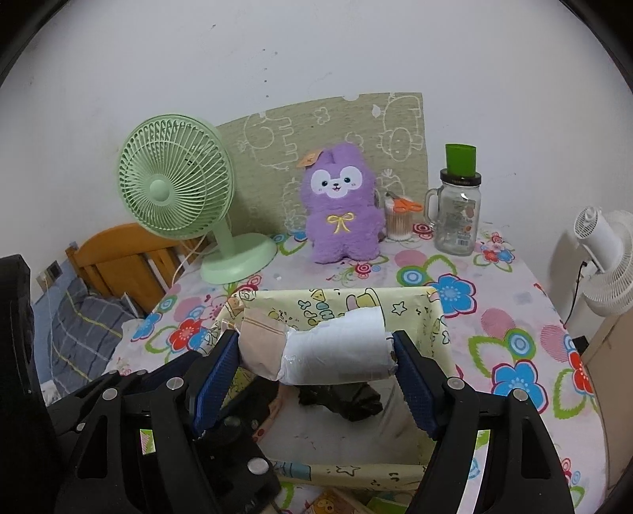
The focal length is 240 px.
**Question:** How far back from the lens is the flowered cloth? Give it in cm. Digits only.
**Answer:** 22

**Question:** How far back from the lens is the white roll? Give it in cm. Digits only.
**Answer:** 11

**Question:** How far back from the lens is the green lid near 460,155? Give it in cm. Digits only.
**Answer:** 29

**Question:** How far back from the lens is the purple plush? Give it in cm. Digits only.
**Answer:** 39

